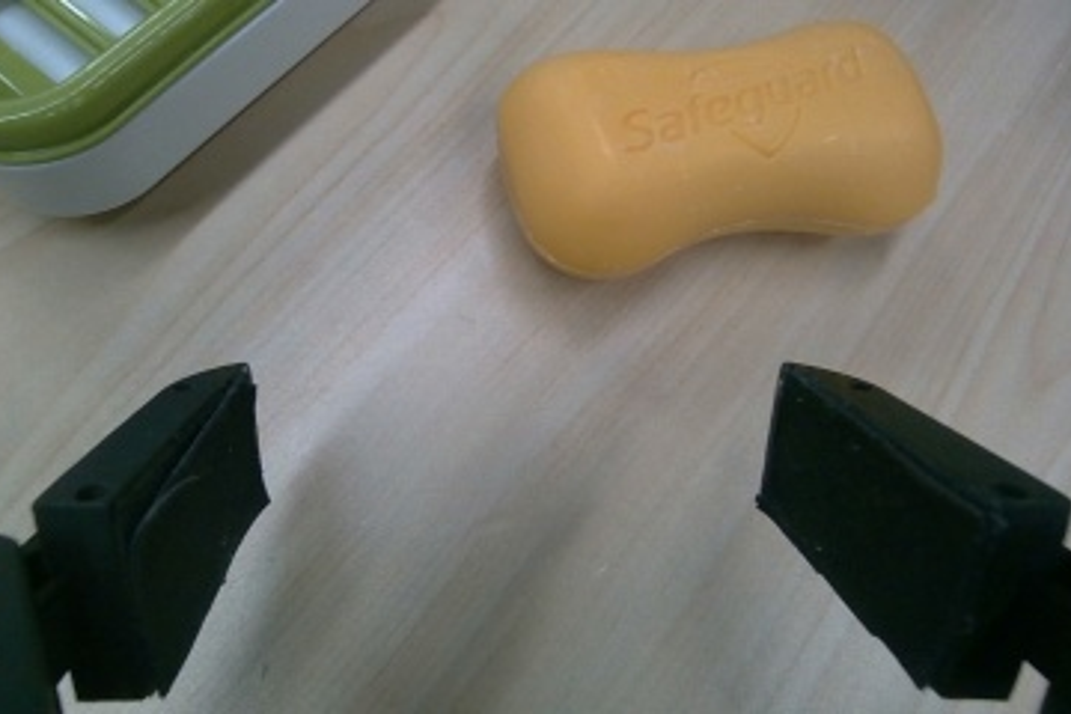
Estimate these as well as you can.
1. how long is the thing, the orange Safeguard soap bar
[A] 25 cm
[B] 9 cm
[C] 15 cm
B
